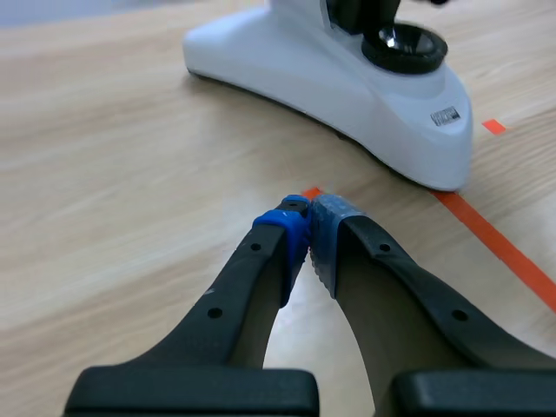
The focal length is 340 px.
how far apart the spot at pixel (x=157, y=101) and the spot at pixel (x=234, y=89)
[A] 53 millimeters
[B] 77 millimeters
[B]
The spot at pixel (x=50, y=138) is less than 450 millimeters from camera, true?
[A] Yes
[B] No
[A]
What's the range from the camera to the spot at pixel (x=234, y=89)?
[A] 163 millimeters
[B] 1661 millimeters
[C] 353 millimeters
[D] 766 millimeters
[C]
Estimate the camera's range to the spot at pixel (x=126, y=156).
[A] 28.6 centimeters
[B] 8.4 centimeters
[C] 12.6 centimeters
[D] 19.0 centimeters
[A]
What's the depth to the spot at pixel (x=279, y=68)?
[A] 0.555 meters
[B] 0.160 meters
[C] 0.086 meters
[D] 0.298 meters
[D]
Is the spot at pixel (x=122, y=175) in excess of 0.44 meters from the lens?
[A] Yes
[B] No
[B]
